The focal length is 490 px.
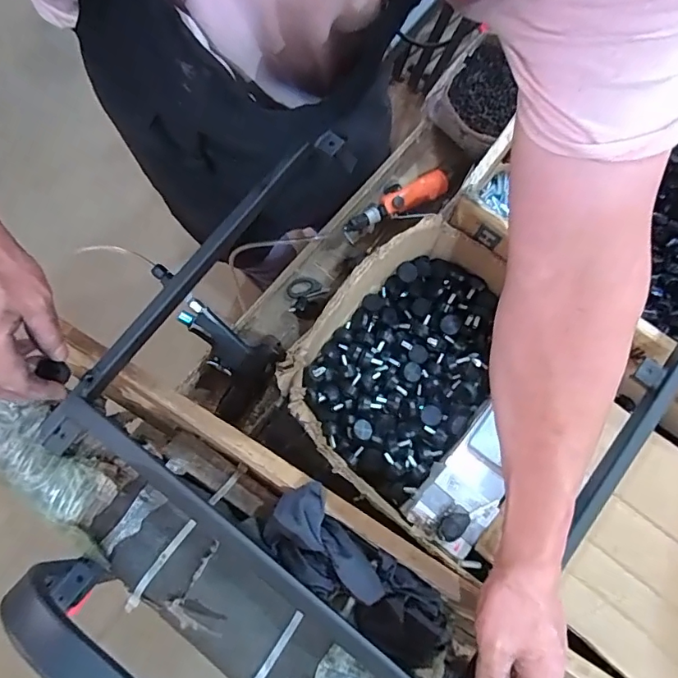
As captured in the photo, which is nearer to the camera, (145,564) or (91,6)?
(91,6)

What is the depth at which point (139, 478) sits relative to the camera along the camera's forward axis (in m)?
0.519

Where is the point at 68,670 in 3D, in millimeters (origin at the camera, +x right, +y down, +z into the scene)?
(-177, 217, 319)

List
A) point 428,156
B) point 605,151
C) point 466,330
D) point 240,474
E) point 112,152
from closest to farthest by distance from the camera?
point 605,151
point 240,474
point 466,330
point 428,156
point 112,152

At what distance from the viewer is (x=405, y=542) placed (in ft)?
1.718

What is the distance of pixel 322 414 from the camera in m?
0.645

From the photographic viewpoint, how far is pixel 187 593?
481 millimetres

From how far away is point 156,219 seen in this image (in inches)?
66.03

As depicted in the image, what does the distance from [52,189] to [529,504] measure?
159.9 centimetres

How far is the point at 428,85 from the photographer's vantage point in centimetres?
78.6

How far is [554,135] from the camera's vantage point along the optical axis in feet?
0.939

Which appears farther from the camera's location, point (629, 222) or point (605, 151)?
point (629, 222)

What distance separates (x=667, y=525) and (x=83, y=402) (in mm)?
665

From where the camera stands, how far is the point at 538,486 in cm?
39.7

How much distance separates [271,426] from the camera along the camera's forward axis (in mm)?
713

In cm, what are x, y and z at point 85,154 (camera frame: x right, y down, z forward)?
(-81.1, -59.0, 156.0)

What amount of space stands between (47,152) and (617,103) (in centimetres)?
164.3

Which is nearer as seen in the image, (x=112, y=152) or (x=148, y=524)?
(x=148, y=524)

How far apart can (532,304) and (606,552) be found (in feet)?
1.232

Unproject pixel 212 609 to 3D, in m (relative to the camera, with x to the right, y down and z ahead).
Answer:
(-0.125, 0.266, 0.479)

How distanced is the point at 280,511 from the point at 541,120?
42.3 centimetres

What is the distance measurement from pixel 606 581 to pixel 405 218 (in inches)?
22.37

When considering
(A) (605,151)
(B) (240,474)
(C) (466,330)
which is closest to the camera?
(A) (605,151)
